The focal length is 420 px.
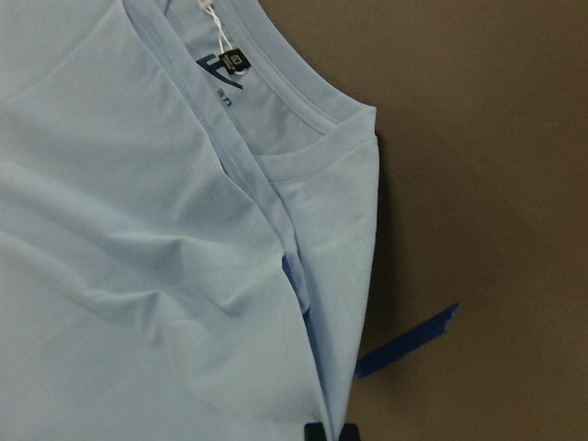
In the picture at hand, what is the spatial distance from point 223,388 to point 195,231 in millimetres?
99

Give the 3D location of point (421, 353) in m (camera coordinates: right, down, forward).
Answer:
(0.070, 0.075, 0.237)

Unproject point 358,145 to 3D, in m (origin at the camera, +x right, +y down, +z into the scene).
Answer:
(0.037, -0.043, 0.246)

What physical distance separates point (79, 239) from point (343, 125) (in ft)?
0.66

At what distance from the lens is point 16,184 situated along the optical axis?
318 millimetres

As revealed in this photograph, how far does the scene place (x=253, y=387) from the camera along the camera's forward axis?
21.1 centimetres

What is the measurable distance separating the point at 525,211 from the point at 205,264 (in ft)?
0.60

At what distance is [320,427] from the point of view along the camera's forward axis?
0.14 metres

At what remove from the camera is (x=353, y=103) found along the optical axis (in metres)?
0.25

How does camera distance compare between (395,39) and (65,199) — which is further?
(65,199)

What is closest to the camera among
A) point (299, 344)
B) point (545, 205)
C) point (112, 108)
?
point (299, 344)

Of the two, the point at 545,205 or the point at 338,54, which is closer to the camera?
the point at 545,205

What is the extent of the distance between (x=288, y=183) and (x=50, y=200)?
18.0cm

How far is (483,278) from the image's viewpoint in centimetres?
23.0

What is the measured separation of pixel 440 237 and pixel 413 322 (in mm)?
50

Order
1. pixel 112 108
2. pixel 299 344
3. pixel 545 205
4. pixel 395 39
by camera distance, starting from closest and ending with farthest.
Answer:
pixel 299 344
pixel 545 205
pixel 395 39
pixel 112 108

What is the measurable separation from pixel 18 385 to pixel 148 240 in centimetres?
15.6

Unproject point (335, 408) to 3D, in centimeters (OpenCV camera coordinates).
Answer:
(1.5, 7.0, 15.7)

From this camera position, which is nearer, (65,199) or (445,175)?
(445,175)

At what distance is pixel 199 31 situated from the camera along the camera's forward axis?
0.928ft

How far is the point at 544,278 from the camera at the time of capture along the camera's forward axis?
0.728ft

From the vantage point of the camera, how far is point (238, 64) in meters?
0.27

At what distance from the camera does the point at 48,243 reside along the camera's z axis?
1.014 feet
